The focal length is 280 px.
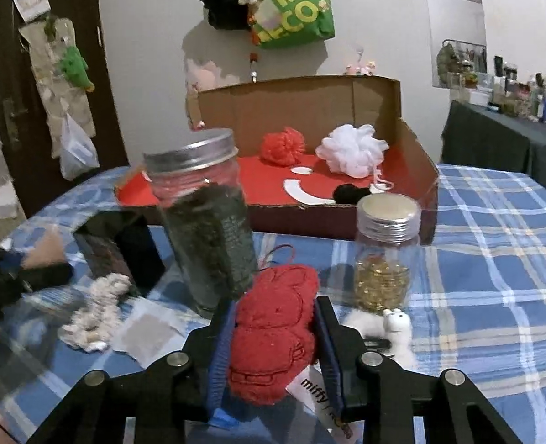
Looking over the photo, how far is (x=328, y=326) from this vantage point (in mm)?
91

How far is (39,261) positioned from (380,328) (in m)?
0.236

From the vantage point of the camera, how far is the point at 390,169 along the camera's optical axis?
15.23 inches

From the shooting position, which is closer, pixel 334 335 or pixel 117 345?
pixel 334 335

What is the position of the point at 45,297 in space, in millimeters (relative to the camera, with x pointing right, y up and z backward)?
(-251, -81, -228)

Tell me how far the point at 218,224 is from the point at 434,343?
15.9cm

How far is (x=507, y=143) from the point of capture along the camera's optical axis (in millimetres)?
587

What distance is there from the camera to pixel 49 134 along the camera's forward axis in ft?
3.390

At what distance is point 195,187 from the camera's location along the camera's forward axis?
14.9 centimetres

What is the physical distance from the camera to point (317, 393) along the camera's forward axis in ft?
0.283

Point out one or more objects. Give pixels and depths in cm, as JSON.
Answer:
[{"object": "red Miffy plush", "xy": [274, 334], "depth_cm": 10.0}]

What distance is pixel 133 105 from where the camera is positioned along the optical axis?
1.460 metres

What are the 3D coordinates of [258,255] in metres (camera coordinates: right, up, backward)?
(-0.013, -0.031, -0.259)

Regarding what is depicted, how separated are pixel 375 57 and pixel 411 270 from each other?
1.221 metres

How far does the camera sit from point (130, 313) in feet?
0.679

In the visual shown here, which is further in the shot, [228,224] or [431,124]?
[431,124]

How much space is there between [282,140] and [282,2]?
834 mm

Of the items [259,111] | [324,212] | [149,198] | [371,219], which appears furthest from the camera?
[259,111]
